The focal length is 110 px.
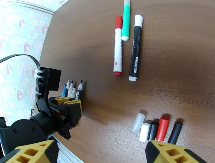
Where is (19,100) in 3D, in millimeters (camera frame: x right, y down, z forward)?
(-562, 72, 579)

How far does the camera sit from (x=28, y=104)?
63.4cm

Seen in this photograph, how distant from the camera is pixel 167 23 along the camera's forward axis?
16.2cm

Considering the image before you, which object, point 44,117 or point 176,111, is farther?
point 44,117

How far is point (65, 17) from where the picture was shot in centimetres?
44.0

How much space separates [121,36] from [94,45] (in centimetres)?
9.1

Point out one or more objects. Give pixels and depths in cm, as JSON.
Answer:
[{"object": "green pen", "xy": [125, 19], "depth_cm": 21.0}, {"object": "red-capped white pen", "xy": [117, 45], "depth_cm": 22.0}]

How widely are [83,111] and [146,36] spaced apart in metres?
0.24

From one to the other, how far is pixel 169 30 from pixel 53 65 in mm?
447

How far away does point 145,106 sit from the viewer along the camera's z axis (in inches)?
7.61

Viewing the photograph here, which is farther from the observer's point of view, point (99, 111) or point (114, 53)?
point (99, 111)

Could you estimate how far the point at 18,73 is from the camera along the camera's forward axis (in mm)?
552

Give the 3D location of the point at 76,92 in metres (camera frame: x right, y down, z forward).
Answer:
(-0.074, 0.008, 0.297)

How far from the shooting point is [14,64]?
517mm

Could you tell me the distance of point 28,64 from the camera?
594 millimetres

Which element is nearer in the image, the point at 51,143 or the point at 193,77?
the point at 51,143

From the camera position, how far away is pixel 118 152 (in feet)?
0.72

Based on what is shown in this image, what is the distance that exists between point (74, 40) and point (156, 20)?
0.27 m
